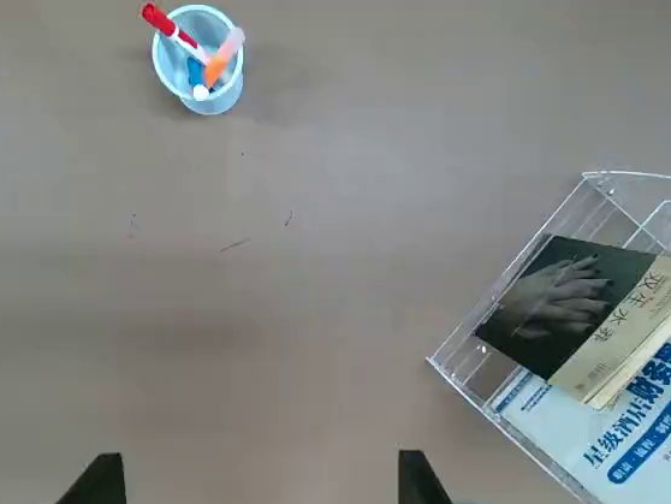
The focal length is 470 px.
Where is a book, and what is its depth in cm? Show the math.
Position in the image: (582, 318)
Edge pixels: (541, 377), (634, 250)
Apparent size = sqrt((634 - 541)^2 + (377 - 250)^2) = 157 px
Actual size ≈ 16.4 cm
Depth = focal length * actual size / apparent size = 470 * 16.4 / 157 = 49.1 cm
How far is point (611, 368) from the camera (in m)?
0.42
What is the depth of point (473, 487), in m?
0.66
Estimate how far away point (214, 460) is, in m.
0.64
